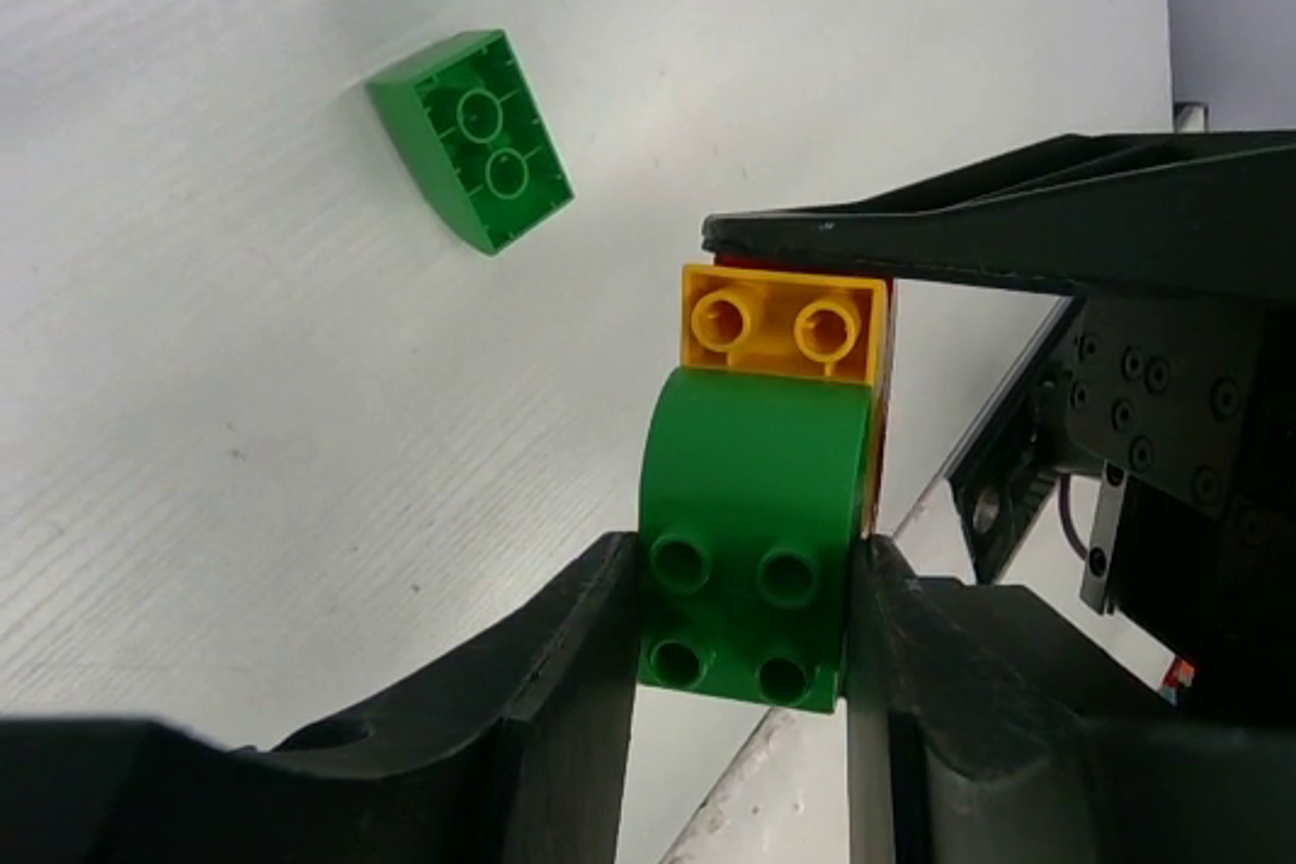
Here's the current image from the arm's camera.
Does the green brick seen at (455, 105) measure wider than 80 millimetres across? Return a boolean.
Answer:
false
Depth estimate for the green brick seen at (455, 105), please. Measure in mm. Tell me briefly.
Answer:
Looks like 232 millimetres.
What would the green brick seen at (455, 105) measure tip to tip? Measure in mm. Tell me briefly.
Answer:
Maybe 51 millimetres.
